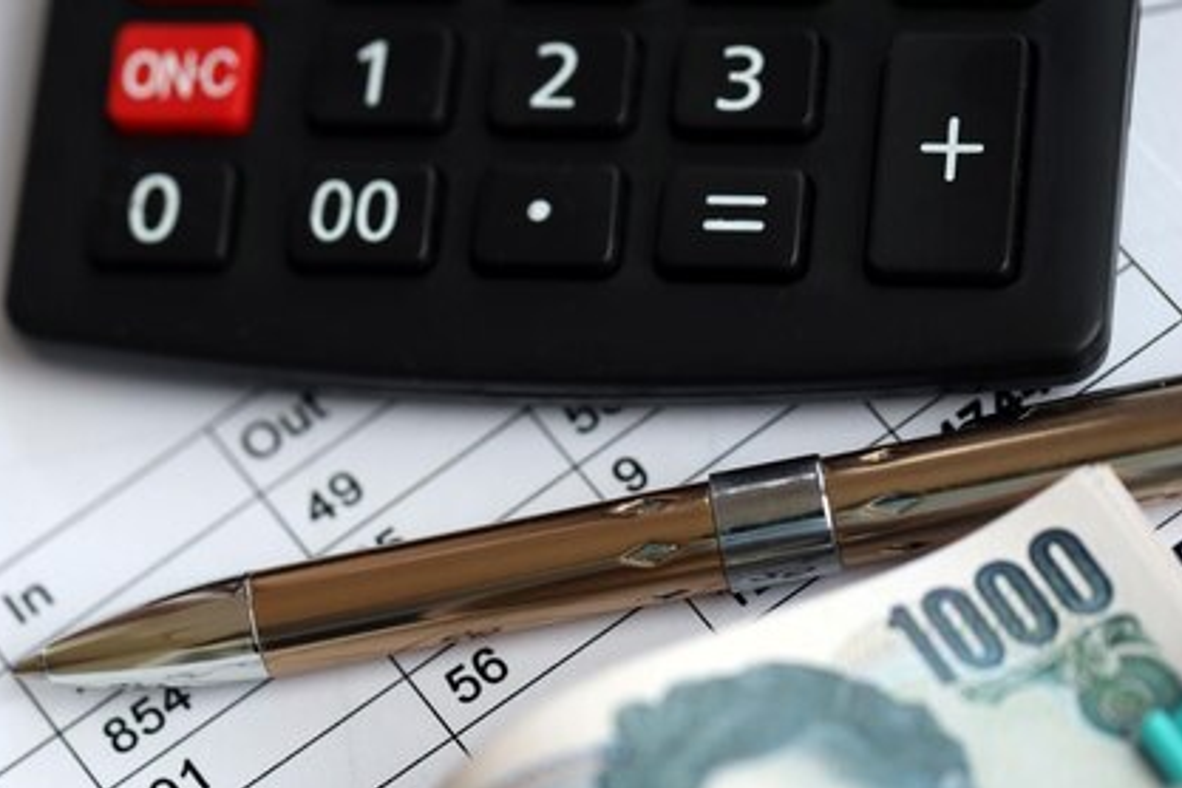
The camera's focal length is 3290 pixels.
[INFO] the double zero key at column 367, row 219 ↔ the equals key at column 735, row 222 distance (cm): 4
[INFO] camera depth of the double zero key at column 367, row 219 (cm): 33
[INFO] true distance the plus key at column 950, row 160 to the pen grip ring at column 775, row 522 (cm): 4
